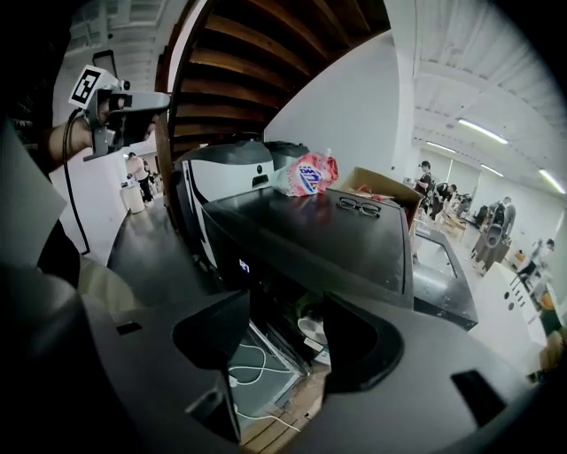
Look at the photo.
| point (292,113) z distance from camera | 1.41 metres. |
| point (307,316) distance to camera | 0.18 metres. |
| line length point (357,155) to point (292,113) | 0.98 metres. |
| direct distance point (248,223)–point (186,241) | 1.75 metres. |
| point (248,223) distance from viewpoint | 0.34 metres. |
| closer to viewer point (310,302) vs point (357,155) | Point (310,302). |
